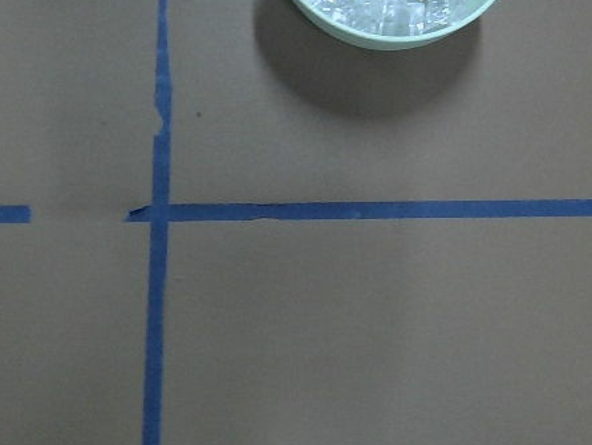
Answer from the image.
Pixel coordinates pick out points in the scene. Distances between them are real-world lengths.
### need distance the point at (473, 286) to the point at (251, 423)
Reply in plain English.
Best guess: 14.4 cm.

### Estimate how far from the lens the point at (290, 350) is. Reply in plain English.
I'd say 34.2 cm.

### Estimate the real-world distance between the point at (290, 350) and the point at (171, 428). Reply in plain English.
Roughly 7.5 cm in a straight line.

